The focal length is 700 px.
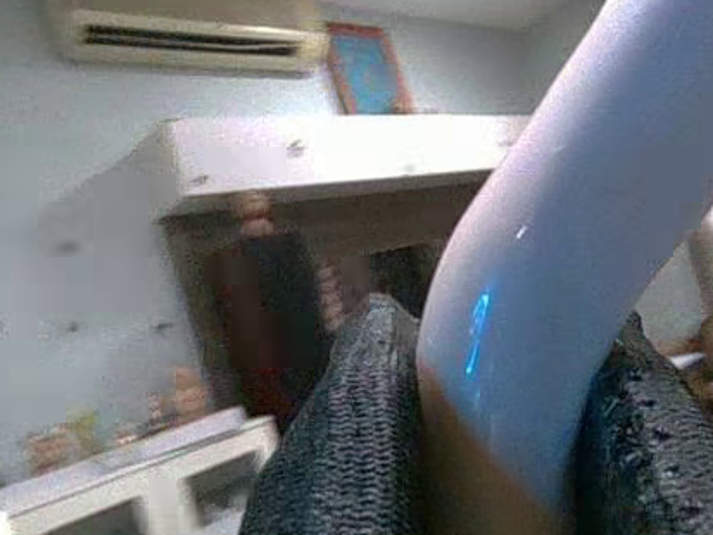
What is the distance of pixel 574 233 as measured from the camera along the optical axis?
0.232ft

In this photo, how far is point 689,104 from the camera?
68mm

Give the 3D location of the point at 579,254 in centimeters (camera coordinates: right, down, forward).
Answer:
(2.3, -0.1, 7.0)

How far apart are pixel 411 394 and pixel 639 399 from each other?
24 mm

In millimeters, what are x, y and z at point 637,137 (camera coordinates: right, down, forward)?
(29, -13, 70)

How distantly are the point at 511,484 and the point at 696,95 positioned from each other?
0.146 feet

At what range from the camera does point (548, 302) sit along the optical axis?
0.232 feet

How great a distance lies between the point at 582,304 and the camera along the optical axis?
7.0 cm

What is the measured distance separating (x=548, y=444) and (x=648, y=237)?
2.4 cm

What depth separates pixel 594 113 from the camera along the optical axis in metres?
0.071

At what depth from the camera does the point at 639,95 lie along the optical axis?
0.227ft

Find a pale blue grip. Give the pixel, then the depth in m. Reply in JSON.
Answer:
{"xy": [617, 163], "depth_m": 0.071}

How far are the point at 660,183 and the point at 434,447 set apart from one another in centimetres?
3.7

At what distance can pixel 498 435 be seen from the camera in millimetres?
73

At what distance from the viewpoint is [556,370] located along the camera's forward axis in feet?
0.233
